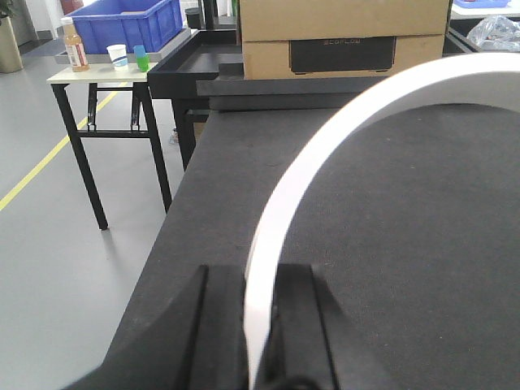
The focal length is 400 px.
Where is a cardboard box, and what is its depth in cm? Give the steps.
Pixel: (340, 36)
Endpoints: (242, 39), (443, 39)
Apparent size = 443 - 242 = 201 px
Physical size ≈ 45.7 cm
Depth = focal length × physical size / apparent size = 400 × 45.7 / 201 = 90.9 cm
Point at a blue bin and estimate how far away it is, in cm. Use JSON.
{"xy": [131, 21], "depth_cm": 150.3}
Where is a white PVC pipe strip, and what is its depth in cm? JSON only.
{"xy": [326, 137], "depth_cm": 10.9}
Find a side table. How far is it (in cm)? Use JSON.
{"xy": [80, 74], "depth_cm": 149.9}
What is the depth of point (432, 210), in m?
0.627
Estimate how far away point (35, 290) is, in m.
1.569
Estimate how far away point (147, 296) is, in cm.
52.1
